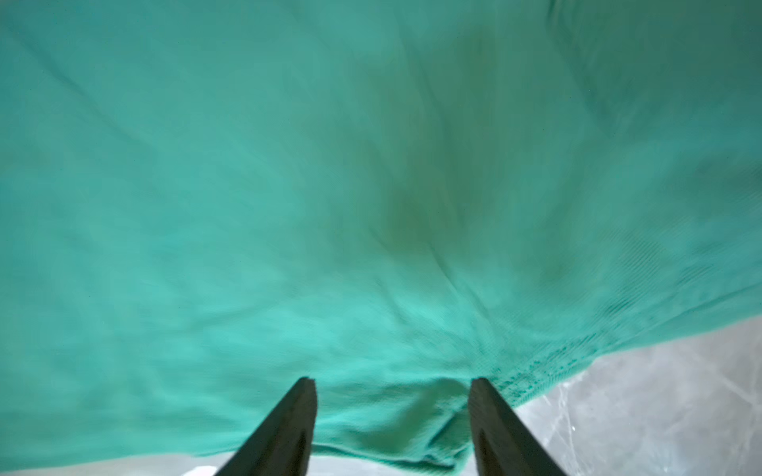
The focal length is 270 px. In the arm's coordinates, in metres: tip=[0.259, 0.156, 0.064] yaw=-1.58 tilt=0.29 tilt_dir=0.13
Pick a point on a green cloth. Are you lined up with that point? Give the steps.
Green cloth: at (395, 199)
Spot straight below the gripper: (390, 316)
Error right in the image ≈ 0.002 m
Error up in the image ≈ 0.061 m
Image right, in the arm's axes = (cos(yaw), sin(yaw)) = (cos(-1.58), sin(-1.58)) = (-0.009, -1.000)
Image up, in the arm's axes = (-sin(yaw), cos(yaw)) = (1.000, -0.009)
Move = error right × image right + error up × image up = 0.002 × (-0.009, -1.000) + 0.061 × (1.000, -0.009) = (0.061, -0.003) m
Target = tip + move = (0.259, 0.156) + (0.061, -0.003) = (0.320, 0.153) m
Distance to move = √(0.061² + (-0.003)²) = 0.061 m
Lined up (within 0.02 m)? 0.061 ≥ 0.02, so no
